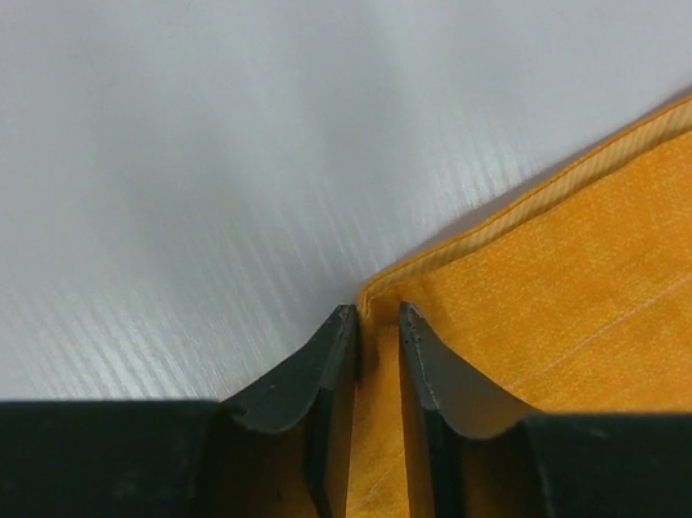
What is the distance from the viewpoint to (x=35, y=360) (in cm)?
14.3

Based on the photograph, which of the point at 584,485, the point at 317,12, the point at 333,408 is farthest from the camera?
the point at 317,12

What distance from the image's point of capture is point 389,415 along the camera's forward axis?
5.84 inches

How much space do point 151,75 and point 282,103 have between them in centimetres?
3.3

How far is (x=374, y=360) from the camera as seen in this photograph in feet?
0.47

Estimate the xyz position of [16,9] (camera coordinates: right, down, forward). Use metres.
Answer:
(-0.079, -0.060, 0.123)

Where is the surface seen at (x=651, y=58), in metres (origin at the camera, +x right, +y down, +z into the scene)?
(0.088, -0.058, 0.139)

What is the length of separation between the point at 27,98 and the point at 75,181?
23mm

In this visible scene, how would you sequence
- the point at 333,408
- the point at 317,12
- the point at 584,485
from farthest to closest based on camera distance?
the point at 317,12
the point at 333,408
the point at 584,485

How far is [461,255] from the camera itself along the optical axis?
0.14 m

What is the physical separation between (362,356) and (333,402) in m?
0.06

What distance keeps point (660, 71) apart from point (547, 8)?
41mm

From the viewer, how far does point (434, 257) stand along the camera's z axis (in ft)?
0.46

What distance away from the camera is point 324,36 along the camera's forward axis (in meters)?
0.13

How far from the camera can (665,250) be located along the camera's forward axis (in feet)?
0.47

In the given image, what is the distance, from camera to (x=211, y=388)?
14.8 cm

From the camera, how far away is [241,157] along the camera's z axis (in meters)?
0.13

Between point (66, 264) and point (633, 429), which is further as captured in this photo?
point (66, 264)

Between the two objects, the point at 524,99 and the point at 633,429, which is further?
the point at 524,99

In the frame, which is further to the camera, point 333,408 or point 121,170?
point 121,170

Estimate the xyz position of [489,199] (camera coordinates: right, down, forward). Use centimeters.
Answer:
(4.1, -1.7, 14.1)

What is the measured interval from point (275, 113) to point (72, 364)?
9.0 centimetres

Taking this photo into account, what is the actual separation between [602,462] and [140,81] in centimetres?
13.1
